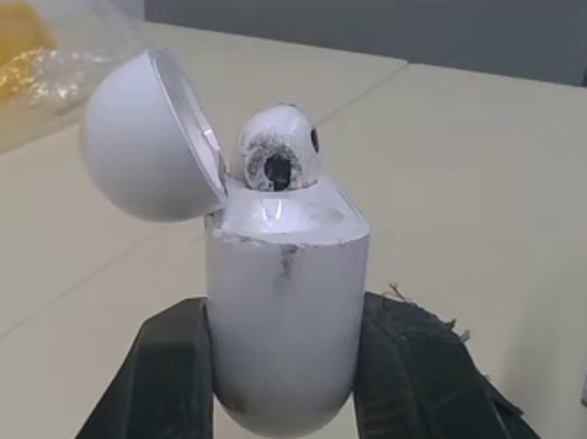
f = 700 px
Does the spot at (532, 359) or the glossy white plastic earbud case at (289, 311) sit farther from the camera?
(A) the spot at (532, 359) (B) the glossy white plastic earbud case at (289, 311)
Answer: (A) the spot at (532, 359)
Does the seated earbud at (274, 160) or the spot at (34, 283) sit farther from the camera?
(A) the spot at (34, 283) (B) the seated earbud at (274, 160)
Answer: (A) the spot at (34, 283)
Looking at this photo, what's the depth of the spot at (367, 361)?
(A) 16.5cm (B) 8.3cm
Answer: (B) 8.3cm
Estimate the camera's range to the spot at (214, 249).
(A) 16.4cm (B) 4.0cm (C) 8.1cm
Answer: (C) 8.1cm
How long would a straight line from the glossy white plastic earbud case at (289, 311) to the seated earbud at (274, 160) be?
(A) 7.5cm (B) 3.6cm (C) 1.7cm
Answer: (C) 1.7cm
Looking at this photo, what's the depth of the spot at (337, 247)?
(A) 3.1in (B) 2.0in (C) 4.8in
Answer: (A) 3.1in
